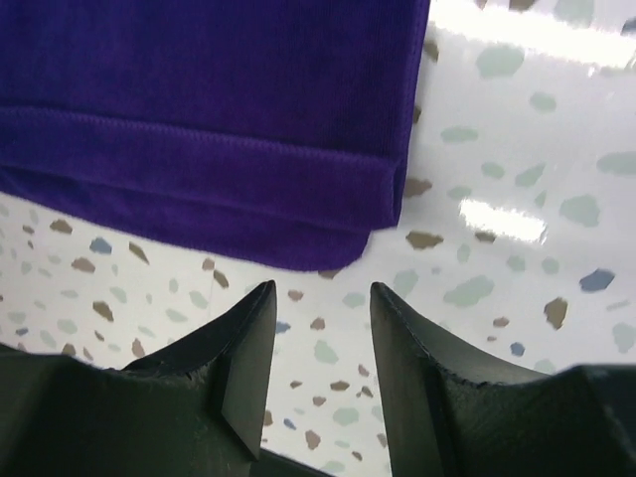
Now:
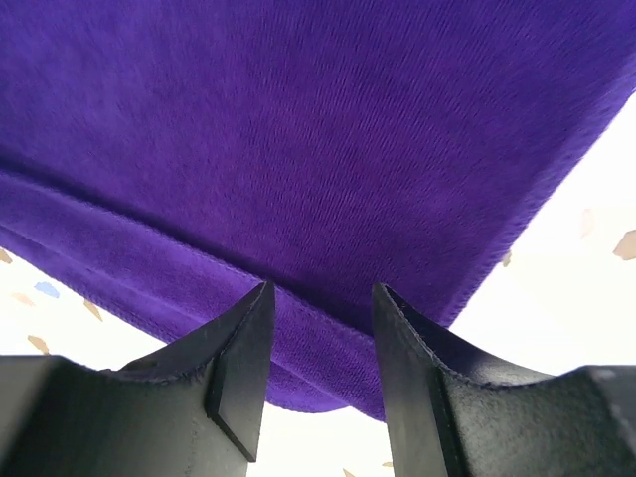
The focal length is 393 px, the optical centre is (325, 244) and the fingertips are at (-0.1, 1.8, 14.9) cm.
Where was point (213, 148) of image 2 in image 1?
[191, 44]
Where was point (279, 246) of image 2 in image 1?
[259, 109]
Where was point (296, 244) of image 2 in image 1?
[271, 102]
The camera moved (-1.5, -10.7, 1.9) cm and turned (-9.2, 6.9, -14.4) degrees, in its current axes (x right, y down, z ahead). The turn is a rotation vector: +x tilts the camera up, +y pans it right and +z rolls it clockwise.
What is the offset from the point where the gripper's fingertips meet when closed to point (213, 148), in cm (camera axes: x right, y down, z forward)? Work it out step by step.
Same point in image 1: (191, 44)
Lens distortion: small
With the camera's turn undone = (191, 44) rotated by (9.2, -6.9, 14.4) degrees = (190, -94)
Parallax in y = -94 - 148 = -242 px
Pixels from centre = -94 - 244 = -338 px
Depth = (focal length * move down - pixels from centre * move ahead) / parallax = (393 * (-10.7) - (-338) * 1.9) / (-242) = (-4205.1 - (-642.2)) / (-242) = -3562.9 / (-242) = 14.7 cm
Right of the camera = (x - centre x) * depth / focal length = (213 - 325) * 14.7 / 393 = -4.2 cm
Down from the camera = (y - centre y) * depth / focal length = (148 - 244) * 14.7 / 393 = -3.6 cm
Offset = (right, down, depth) - fingertips = (-4.2, -3.6, 14.7) - (-0.1, 1.8, 14.9) = (-4.1, -5.4, -0.2) cm
Between the fingers? no
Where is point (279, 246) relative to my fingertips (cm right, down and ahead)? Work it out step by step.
Same point in image 1: (259, 109)
Lens distortion: small
With the camera's turn undone = (259, 109) rotated by (9.2, -6.9, 14.4) degrees = (251, 10)
Parallax in y = 10 - 246 = -236 px
Pixels from centre = 10 - 244 = -234 px
Depth = (focal length * move down - pixels from centre * move ahead) / parallax = (393 * (-10.7) - (-234) * 1.9) / (-236) = (-4205.1 - (-444.6)) / (-236) = -3760.5 / (-236) = 15.9 cm
Right of the camera = (x - centre x) * depth / focal length = (279 - 325) * 15.9 / 393 = -1.9 cm
Down from the camera = (y - centre y) * depth / focal length = (246 - 244) * 15.9 / 393 = 0.1 cm
Offset = (right, down, depth) - fingertips = (-1.9, 0.1, 15.9) - (-0.1, 1.8, 14.9) = (-1.8, -1.7, 1.0) cm
Between the fingers? no
